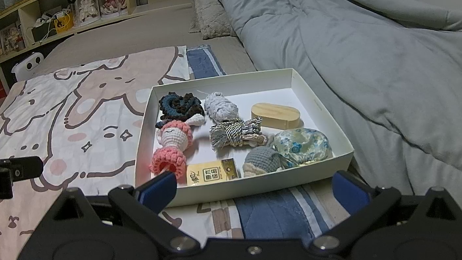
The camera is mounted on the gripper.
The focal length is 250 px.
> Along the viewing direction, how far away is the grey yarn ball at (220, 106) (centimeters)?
43.6 cm.
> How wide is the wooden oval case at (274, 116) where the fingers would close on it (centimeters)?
4.7 cm.
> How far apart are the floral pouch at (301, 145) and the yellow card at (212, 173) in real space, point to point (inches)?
5.4 in.
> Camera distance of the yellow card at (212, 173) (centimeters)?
33.1 cm.
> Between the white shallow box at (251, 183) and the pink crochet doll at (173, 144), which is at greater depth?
The pink crochet doll.
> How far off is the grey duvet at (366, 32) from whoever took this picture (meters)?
0.482 m.
